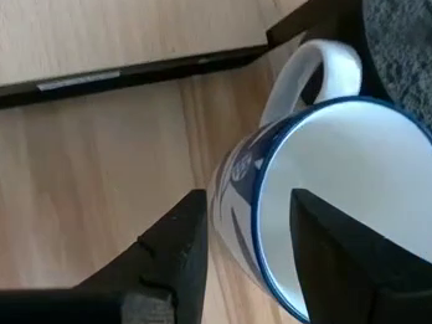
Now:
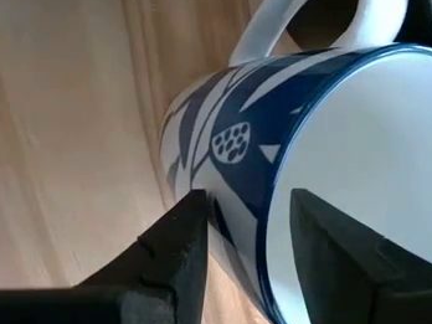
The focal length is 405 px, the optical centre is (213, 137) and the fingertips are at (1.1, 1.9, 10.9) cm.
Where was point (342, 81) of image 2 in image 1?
[305, 120]
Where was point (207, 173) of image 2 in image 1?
[228, 193]
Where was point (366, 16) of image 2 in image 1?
[329, 83]
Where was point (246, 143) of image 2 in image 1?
[248, 164]
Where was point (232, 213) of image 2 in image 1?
[242, 219]
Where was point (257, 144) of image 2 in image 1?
[253, 161]
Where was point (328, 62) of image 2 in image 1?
[301, 110]
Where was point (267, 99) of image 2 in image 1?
[263, 137]
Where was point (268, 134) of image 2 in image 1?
[259, 153]
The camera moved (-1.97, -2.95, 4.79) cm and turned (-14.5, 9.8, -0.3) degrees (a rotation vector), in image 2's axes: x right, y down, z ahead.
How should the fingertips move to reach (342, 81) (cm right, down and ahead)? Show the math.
Match in image 1: (305, 120)
Lens distortion: small
Without the rotation = (305, 120) rotated by (14.5, -9.8, 0.3) degrees = (237, 16)
Shift in x = 237 - 342 = -105 px
Pixels from centre = 237 - 213 = 24 px
Depth = (focal length × move right - pixels from centre × move ahead) / shift = (405 × (-1.97) - 24 × 4.79) / (-105) = (-797.85 - 114.96) / (-105) = -912.81 / (-105) = 8.7 cm
Right of the camera = (x - centre x) × depth / focal length = (342 - 213) × 8.7 / 405 = 2.8 cm
Down from the camera = (y - centre y) × depth / focal length = (81 - 137) × 8.7 / 405 = -1.2 cm
From the fingertips = (right, down, depth) - fingertips = (2.8, -1.2, 8.7) - (1.1, 1.9, 10.9) = (1.7, -3.1, -2.2) cm
Would closing now pinch that exact spot? no
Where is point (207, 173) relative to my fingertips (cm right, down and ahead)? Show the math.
Match in image 1: (228, 193)
Lens distortion: small
Without the rotation = (228, 193) rotated by (14.5, -9.8, 0.3) degrees = (158, 90)
Shift in y = 90 - 173 = -83 px
Pixels from centre = 90 - 137 = -47 px
Depth = (focal length × move down - pixels from centre × move ahead) / shift = (405 × (-2.95) - (-47) × 4.79) / (-83) = (-1194.75 - (-225.13)) / (-83) = -969.62 / (-83) = 11.7 cm
Right of the camera = (x - centre x) × depth / focal length = (207 - 213) × 11.7 / 405 = -0.2 cm
Down from the camera = (y - centre y) × depth / focal length = (173 - 137) × 11.7 / 405 = 1.0 cm
From the fingertips = (right, down, depth) - fingertips = (-0.2, 1.0, 11.7) - (1.1, 1.9, 10.9) = (-1.3, -0.9, 0.8) cm
Would closing now pinch that exact spot? maybe
